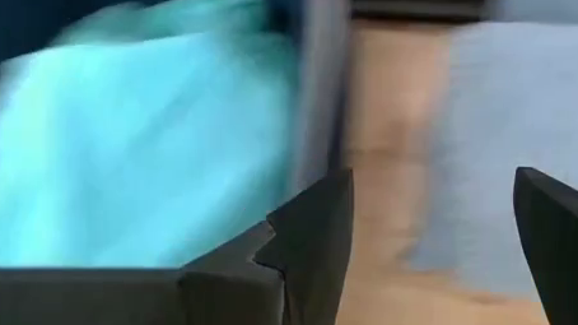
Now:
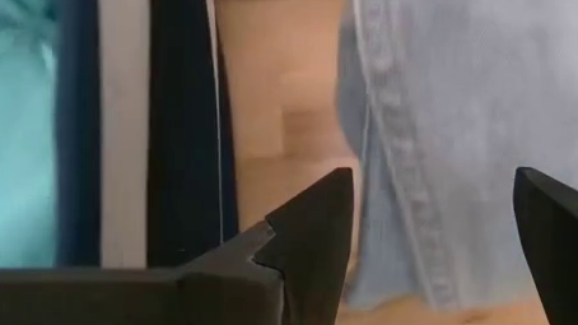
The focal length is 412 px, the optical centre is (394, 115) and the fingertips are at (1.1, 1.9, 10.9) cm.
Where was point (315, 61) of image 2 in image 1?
[422, 88]
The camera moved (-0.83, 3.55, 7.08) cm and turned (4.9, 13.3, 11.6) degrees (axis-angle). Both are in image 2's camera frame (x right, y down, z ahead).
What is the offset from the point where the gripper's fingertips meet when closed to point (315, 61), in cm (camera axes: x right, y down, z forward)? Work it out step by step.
Match in image 1: (422, 88)
Lens distortion: small
Without the rotation = (422, 88) rotated by (-4.9, -13.3, -11.6) degrees = (324, 128)
Shift in y = 128 − 61 = 67 px
Pixels from centre = 128 − 115 = 13 px
Depth = (focal length × move down − pixels from centre × move ahead) / shift = (412 × 3.55 − 13 × 7.08) / 67 = (1462.6 − 92.04) / 67 = 1370.56 / 67 = 20.5 cm
Right of the camera = (x − centre x) × depth / focal length = (315 − 394) × 20.5 / 412 = -3.9 cm
Down from the camera = (y − centre y) × depth / focal length = (61 − 115) × 20.5 / 412 = -2.7 cm
From the fingertips = (right, down, depth) − fingertips = (-3.9, -2.7, 20.5) − (1.1, 1.9, 10.9) = (-5.0, -4.6, 9.6) cm
If I closed now, would that point be between the fingertips? no
